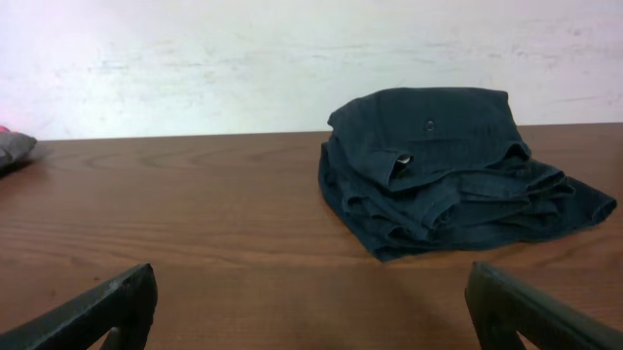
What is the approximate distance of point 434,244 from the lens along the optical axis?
32.0 cm

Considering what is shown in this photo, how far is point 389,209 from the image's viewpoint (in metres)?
0.336

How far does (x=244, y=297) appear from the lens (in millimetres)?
297

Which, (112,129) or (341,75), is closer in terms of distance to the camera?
(341,75)

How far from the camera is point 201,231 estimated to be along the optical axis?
38.1cm

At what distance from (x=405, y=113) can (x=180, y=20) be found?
40.4 cm

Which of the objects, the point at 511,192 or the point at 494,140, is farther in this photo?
the point at 494,140

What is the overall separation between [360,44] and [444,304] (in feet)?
1.381

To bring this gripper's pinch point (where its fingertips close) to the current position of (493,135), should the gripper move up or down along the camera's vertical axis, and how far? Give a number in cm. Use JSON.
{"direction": "up", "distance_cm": 8.3}

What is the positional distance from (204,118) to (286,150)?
189 millimetres

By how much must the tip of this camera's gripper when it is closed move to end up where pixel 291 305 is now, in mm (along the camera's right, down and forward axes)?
(-15, 85, 191)

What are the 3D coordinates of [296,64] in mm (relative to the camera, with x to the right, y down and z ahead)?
(-21, -192, 556)

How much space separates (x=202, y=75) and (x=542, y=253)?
567 mm

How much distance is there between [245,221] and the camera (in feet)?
1.290

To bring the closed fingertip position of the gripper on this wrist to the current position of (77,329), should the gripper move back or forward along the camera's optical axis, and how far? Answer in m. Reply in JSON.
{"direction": "back", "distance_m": 0.029}

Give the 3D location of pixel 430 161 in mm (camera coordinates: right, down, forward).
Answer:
(151, -15, 390)

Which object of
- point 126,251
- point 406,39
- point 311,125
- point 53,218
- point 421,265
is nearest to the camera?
point 421,265

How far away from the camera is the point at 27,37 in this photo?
1.850 feet

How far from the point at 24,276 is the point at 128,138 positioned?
0.373 metres

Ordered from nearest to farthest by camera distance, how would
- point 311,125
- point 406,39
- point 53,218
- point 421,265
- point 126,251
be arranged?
point 421,265 → point 126,251 → point 53,218 → point 406,39 → point 311,125

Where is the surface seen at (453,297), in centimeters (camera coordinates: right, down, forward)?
(13.0, 11.2, 28.2)

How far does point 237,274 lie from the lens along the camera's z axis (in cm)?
32.1

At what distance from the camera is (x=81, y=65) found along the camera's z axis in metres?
0.583

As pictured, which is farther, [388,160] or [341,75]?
[341,75]

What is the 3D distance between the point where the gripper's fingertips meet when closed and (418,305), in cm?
22.3

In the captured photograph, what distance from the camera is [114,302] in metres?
0.077

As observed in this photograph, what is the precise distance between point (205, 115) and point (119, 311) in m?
0.579
